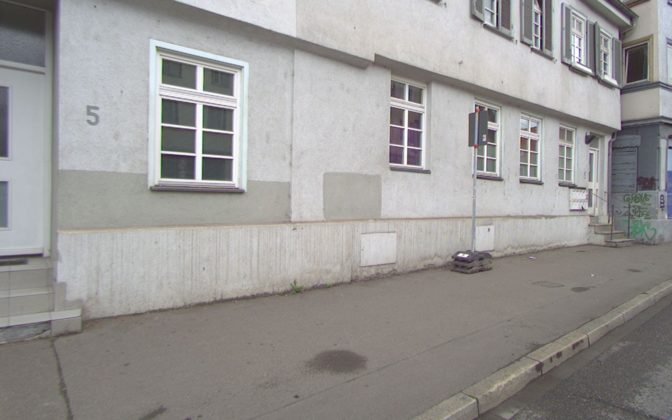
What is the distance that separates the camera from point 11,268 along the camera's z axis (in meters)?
4.66

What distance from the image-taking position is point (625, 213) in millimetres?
13649

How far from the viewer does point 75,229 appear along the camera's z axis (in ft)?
14.7

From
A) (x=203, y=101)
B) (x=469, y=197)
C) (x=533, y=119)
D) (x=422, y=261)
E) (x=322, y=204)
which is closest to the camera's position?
(x=203, y=101)

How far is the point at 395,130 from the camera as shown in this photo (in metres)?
7.84

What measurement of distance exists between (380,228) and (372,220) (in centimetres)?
25

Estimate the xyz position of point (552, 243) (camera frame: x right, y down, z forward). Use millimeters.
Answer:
(5711, 851, 10735)

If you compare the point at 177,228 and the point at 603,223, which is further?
the point at 603,223

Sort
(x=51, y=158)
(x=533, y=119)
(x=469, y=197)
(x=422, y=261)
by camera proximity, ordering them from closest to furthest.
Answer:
1. (x=51, y=158)
2. (x=422, y=261)
3. (x=469, y=197)
4. (x=533, y=119)

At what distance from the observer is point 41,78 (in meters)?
5.10

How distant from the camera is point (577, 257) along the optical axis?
9356 millimetres

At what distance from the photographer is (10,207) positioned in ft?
16.2

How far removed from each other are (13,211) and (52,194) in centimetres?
67

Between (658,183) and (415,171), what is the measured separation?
10149 millimetres

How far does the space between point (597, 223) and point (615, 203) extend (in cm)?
262

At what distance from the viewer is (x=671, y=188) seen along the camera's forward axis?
1331 centimetres

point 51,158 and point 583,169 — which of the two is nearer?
point 51,158

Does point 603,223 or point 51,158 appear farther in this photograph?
point 603,223

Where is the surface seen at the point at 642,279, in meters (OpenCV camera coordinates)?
(5.31, 1.16, 6.96)

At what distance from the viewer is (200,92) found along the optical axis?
537 cm

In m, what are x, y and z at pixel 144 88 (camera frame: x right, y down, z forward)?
(-2.23, -1.37, 4.94)

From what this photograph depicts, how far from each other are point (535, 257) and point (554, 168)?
307cm

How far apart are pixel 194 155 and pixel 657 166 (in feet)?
46.4
